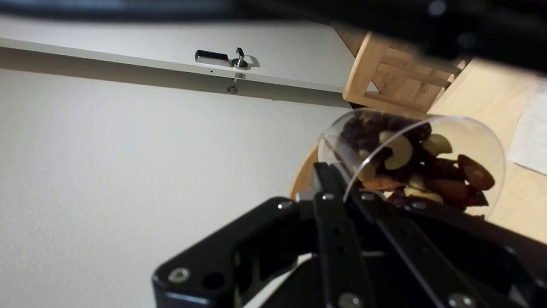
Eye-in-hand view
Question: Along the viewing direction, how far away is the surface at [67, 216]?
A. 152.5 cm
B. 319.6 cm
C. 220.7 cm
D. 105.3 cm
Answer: D

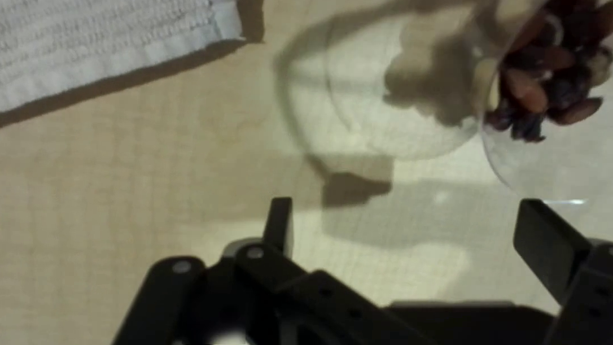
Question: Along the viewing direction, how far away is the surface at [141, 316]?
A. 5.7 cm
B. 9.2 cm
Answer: B

